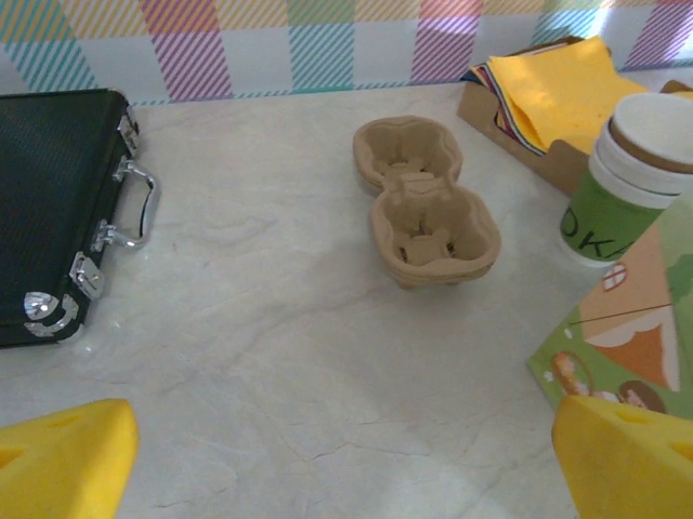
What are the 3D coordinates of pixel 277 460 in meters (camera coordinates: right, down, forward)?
(-0.046, 0.145, 0.308)

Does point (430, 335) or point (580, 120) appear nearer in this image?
point (430, 335)

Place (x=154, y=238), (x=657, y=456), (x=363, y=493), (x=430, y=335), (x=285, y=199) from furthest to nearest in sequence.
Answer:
(x=285, y=199), (x=154, y=238), (x=430, y=335), (x=363, y=493), (x=657, y=456)

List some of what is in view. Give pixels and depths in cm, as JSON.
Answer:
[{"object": "brown moulded-pulp two-cup carrier", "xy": [428, 205], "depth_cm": 40.3}]

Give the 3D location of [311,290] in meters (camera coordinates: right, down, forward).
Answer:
(-0.027, 0.027, 0.396)

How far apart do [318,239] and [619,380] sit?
27.8 cm

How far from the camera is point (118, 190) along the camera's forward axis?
0.45 m

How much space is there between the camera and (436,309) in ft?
1.26

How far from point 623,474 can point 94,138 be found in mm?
485

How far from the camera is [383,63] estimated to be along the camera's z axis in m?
0.61

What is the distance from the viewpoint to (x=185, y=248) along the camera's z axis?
1.395ft

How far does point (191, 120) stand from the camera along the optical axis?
555 millimetres

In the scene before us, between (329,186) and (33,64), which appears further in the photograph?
(33,64)

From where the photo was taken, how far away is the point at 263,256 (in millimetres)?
420

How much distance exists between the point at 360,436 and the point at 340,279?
0.472 feet

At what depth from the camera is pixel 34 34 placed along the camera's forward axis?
20.15 inches

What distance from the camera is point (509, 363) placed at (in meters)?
0.35

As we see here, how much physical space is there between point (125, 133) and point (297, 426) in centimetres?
36.9
